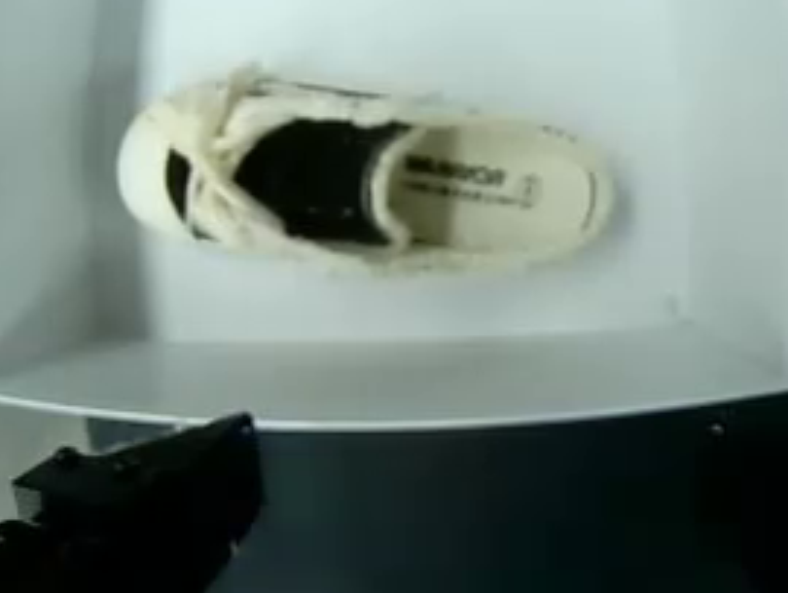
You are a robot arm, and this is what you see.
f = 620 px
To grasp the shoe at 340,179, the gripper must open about 76 millimeters.
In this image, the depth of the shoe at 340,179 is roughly 269 millimeters.
